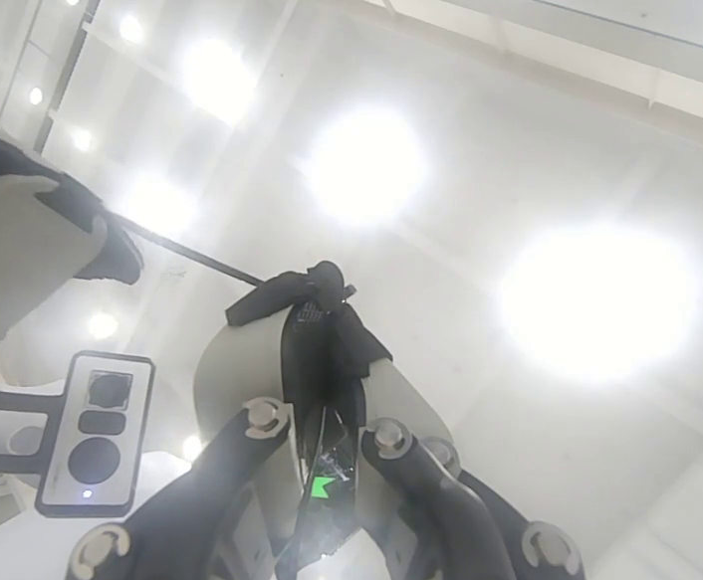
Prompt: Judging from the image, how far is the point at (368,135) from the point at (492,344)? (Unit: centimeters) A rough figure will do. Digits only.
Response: 182

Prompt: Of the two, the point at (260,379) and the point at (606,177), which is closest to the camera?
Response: point at (260,379)

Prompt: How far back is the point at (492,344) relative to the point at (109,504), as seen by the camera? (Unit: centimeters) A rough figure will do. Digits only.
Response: 283

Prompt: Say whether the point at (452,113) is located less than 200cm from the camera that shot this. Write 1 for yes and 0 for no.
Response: 0

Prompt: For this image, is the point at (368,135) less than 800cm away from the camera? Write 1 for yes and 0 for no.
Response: 1

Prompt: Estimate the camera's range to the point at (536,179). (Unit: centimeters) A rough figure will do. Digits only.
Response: 297

